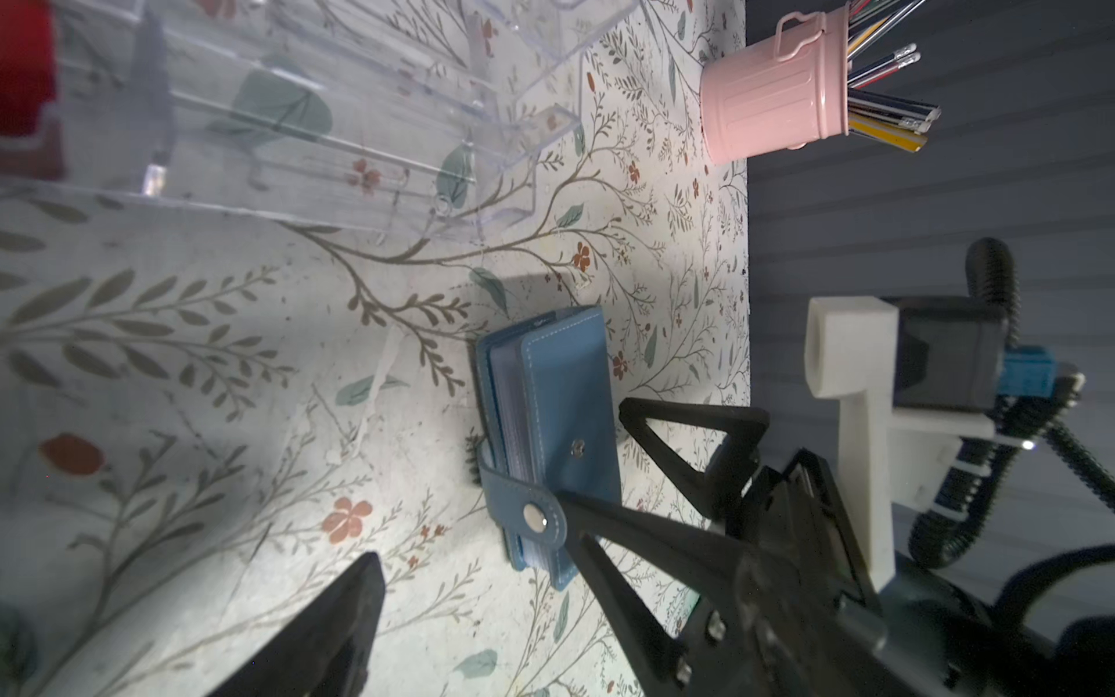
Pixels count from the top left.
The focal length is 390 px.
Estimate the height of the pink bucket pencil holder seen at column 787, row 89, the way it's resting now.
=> In this pose, the height of the pink bucket pencil holder seen at column 787, row 89 is 10.6 cm.
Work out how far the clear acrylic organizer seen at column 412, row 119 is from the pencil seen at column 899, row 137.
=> A string stretched from the clear acrylic organizer seen at column 412, row 119 to the pencil seen at column 899, row 137 would measure 38.6 cm.
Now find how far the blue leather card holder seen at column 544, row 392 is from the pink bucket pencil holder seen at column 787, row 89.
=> The distance from the pink bucket pencil holder seen at column 787, row 89 to the blue leather card holder seen at column 544, row 392 is 35.1 cm.
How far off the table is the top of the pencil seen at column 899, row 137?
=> Measured up from the table, the highest point of the pencil seen at column 899, row 137 is at 15.9 cm.
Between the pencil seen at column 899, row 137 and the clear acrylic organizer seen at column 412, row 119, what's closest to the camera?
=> Comparing the pencil seen at column 899, row 137 with the clear acrylic organizer seen at column 412, row 119, the nearer to the camera is the clear acrylic organizer.
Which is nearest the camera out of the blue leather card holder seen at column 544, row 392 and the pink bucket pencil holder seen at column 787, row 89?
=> Comparing how far the blue leather card holder seen at column 544, row 392 and the pink bucket pencil holder seen at column 787, row 89 are from the camera, the nearer is the blue leather card holder.
